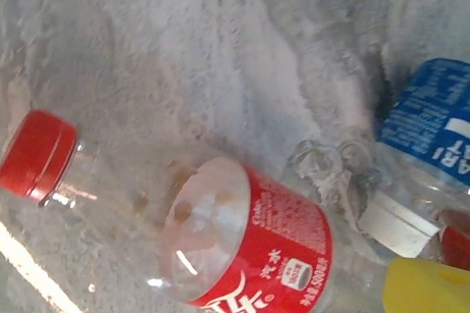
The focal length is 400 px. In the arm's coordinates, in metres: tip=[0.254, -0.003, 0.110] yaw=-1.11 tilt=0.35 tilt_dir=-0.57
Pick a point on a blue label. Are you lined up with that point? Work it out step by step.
Blue label: pixel (444, 120)
Spot straight below the gripper: (120, 152)
Offset right in the picture ≈ 0.136 m
Offset up in the picture ≈ 0.014 m
Picture right, in the arm's axes = (cos(yaw), sin(yaw)) = (cos(-1.11), sin(-1.11)) = (0.445, -0.896)
Picture up, in the arm's axes = (-sin(yaw), cos(yaw)) = (0.896, 0.445)
Move = offset right × picture right + offset up × picture up = 0.136 × (0.445, -0.896) + 0.014 × (0.896, 0.445) = (0.073, -0.116) m
Goal = tip + move = (0.254, -0.003) + (0.073, -0.116) = (0.327, -0.119) m
Length of the move = √(0.073² + (-0.116)²) = 0.137 m
Lined up (within 0.02 m)? 0.137 ≥ 0.02, so no
